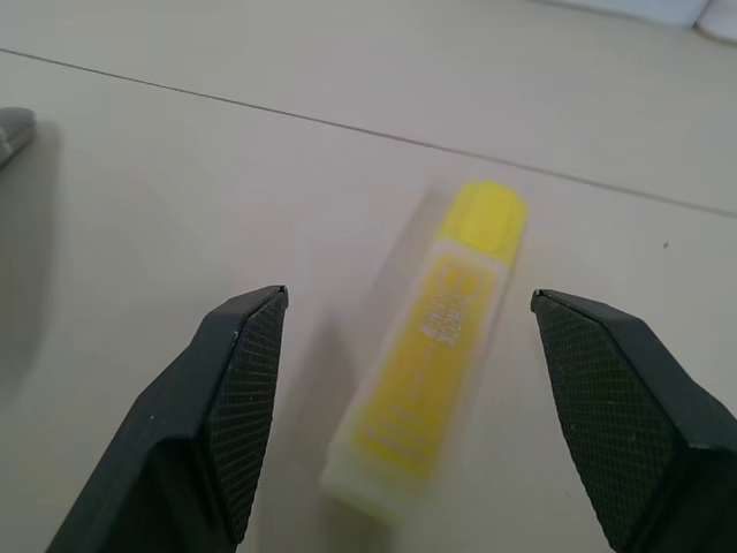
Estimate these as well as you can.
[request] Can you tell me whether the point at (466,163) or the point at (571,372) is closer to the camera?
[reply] The point at (571,372).
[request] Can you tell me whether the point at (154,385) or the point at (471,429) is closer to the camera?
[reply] The point at (154,385).
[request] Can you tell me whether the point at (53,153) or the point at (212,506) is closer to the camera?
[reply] The point at (212,506).
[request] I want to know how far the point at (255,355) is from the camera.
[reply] ~78 millimetres.
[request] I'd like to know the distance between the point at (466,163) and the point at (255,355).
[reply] ~154 millimetres.
